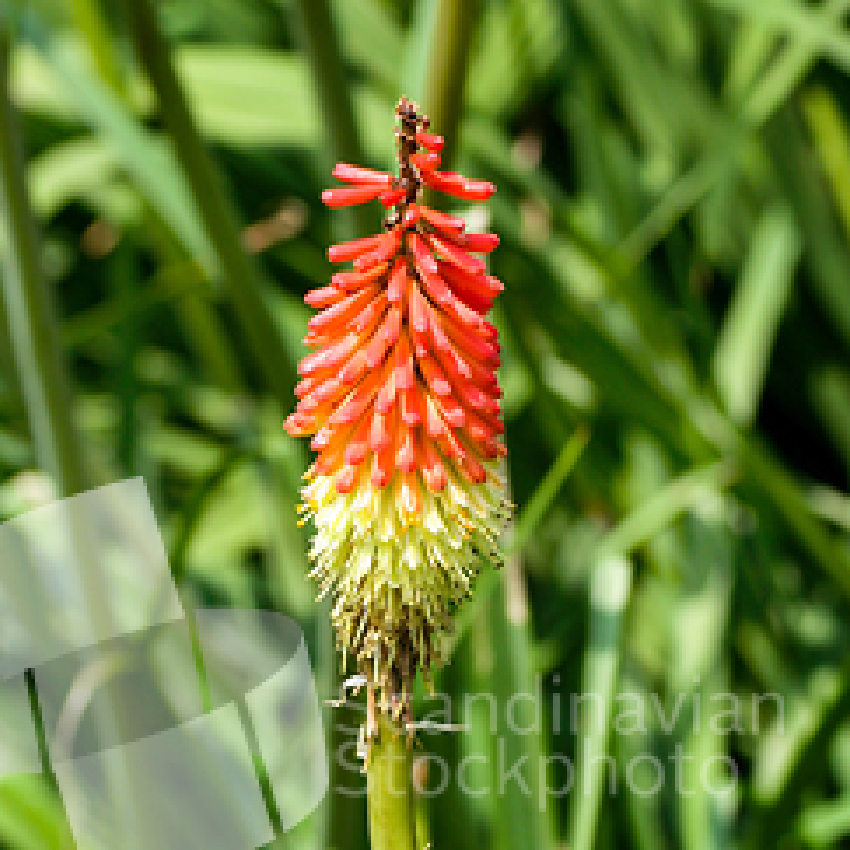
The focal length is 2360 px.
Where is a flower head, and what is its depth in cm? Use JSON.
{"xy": [400, 414], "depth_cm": 62.1}
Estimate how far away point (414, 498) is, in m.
0.62
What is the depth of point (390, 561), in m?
0.62
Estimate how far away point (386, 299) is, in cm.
62.0
